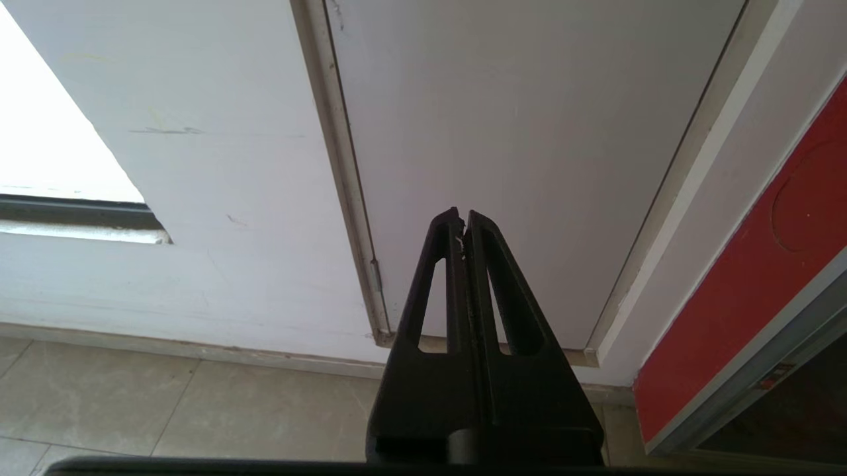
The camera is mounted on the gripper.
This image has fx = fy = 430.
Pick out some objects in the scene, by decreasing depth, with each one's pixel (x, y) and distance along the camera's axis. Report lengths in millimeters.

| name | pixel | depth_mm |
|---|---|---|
| window | [55, 168] | 888 |
| white door | [561, 123] | 622 |

